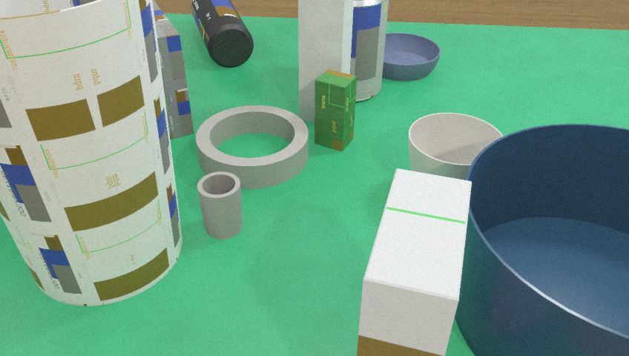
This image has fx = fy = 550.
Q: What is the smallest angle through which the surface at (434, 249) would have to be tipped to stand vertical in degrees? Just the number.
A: 90
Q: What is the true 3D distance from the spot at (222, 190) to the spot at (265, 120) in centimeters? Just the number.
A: 13
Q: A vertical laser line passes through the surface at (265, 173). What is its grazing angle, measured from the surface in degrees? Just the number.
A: 0
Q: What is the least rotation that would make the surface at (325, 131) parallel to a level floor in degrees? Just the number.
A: 90
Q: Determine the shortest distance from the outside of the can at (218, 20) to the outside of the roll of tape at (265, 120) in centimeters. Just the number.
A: 13
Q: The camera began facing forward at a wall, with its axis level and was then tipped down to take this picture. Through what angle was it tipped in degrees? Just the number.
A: 37
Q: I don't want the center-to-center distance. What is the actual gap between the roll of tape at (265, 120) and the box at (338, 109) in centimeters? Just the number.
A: 1
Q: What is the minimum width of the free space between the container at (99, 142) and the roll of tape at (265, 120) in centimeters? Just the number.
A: 5
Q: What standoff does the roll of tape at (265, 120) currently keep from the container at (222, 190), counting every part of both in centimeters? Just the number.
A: 3
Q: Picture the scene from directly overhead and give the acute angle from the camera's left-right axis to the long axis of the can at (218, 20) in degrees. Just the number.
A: 71
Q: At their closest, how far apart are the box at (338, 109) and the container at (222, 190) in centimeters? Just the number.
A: 12
